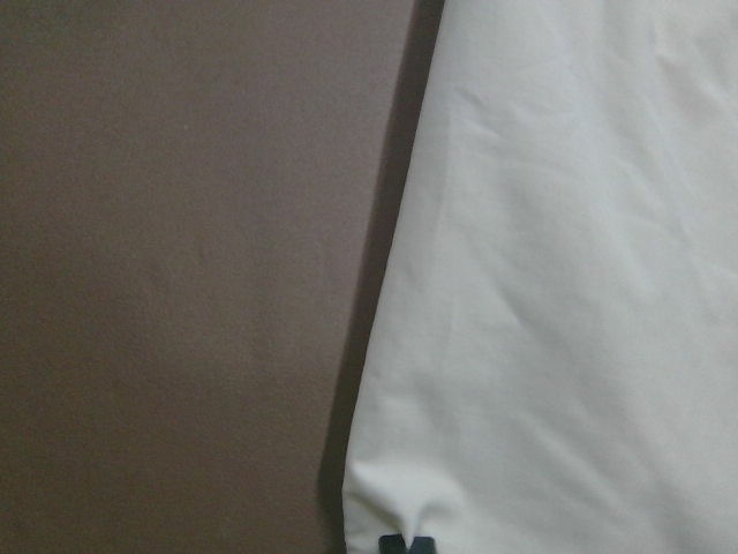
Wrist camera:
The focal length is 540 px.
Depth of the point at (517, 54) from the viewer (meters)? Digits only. 0.177
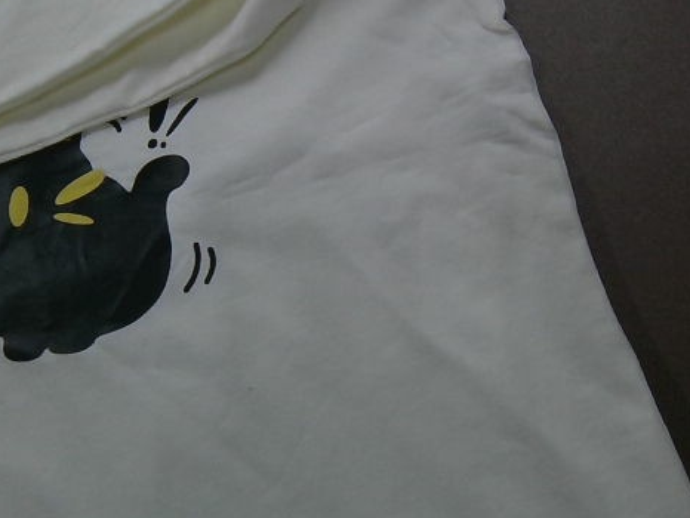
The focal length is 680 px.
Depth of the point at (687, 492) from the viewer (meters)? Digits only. 0.215
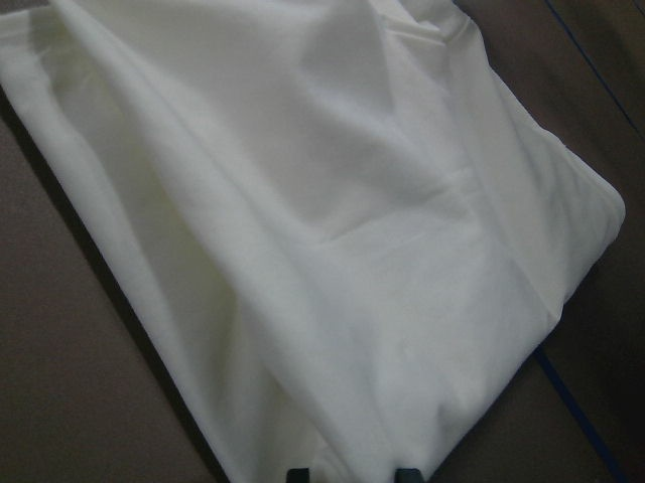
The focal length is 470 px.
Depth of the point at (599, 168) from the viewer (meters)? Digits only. 0.434
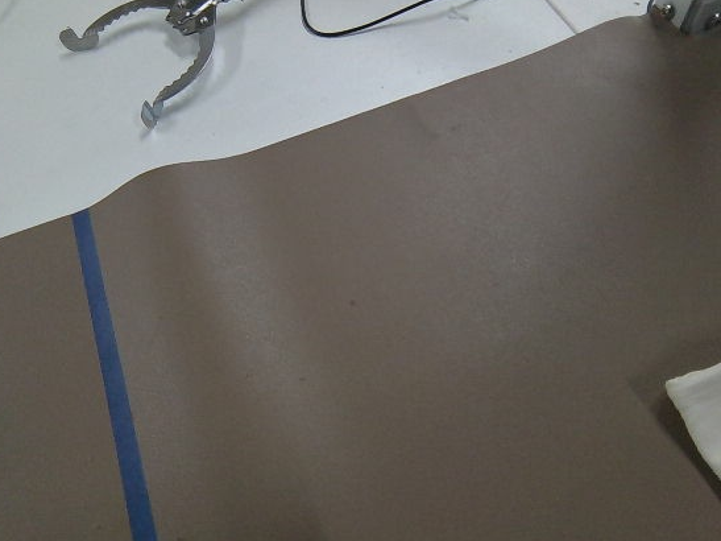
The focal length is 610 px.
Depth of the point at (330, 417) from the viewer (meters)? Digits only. 0.273
